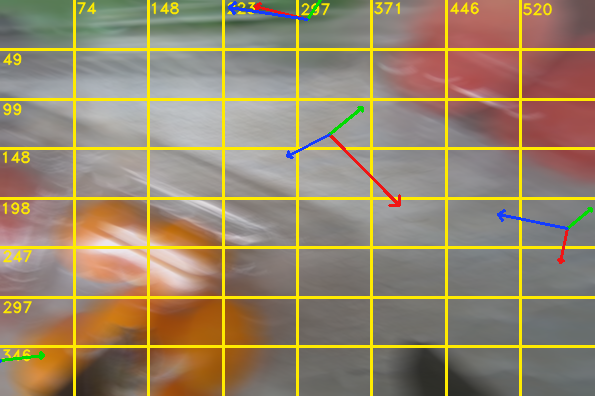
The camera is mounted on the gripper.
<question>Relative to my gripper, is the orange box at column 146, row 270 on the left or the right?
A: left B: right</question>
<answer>A</answer>
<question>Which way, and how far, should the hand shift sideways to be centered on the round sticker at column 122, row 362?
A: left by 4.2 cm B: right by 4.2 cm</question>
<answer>A</answer>
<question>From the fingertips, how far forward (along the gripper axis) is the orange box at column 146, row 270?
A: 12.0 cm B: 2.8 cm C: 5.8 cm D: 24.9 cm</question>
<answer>B</answer>
